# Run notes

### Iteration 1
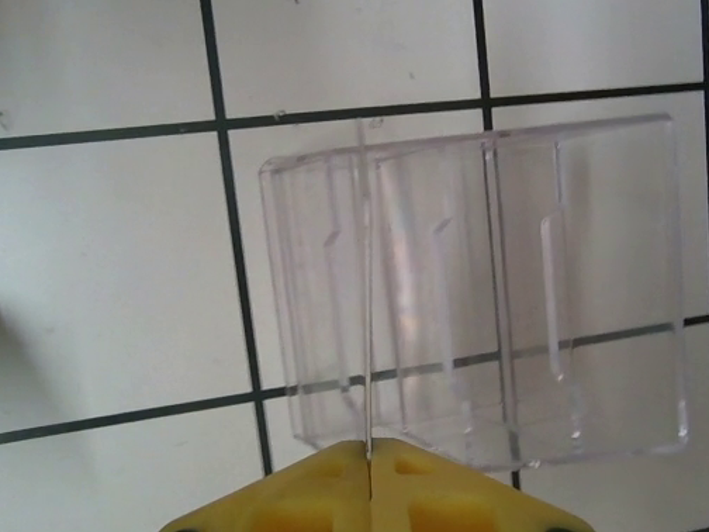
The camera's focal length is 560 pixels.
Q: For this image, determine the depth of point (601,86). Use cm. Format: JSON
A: {"value_cm": 22.1}

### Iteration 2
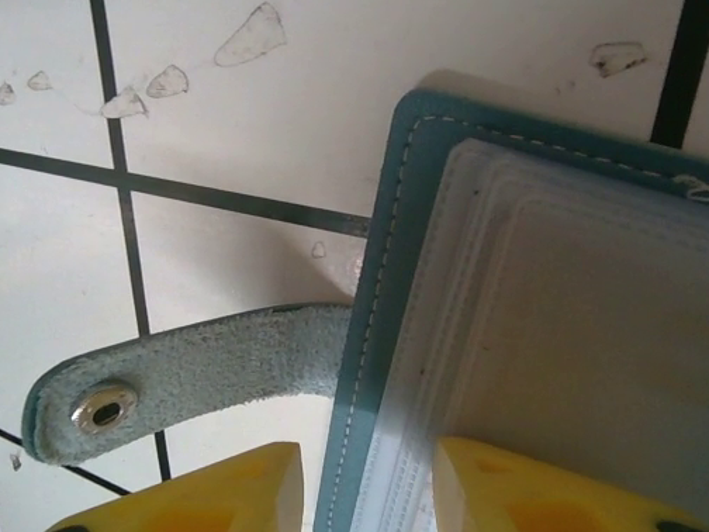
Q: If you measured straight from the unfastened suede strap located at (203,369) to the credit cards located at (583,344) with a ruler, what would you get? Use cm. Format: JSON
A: {"value_cm": 6.3}
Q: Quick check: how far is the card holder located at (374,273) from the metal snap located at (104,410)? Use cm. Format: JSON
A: {"value_cm": 4.9}
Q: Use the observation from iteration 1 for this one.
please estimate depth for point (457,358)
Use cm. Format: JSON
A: {"value_cm": 22.1}
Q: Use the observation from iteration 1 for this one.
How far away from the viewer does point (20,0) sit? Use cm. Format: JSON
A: {"value_cm": 18.0}
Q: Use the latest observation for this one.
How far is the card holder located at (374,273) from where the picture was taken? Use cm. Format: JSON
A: {"value_cm": 9.3}
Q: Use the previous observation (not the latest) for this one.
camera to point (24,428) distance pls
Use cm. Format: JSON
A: {"value_cm": 19.4}
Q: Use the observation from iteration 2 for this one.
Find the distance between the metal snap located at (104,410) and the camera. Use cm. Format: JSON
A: {"value_cm": 9.0}
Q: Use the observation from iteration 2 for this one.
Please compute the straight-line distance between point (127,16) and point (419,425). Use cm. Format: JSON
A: {"value_cm": 9.1}
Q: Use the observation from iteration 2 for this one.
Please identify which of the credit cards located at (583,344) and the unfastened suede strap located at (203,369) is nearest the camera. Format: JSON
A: {"value": "credit cards"}
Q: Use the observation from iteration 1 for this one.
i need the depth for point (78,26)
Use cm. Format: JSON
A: {"value_cm": 18.4}
